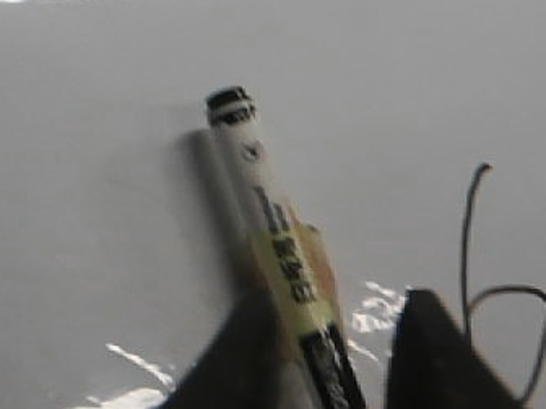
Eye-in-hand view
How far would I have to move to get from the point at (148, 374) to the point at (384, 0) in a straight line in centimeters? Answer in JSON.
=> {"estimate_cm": 16.1}
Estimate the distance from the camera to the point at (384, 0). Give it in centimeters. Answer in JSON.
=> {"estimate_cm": 30.3}
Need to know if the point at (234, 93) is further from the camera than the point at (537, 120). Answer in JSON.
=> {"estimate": false}
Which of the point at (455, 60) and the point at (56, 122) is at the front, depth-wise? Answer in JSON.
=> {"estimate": "point at (56, 122)"}
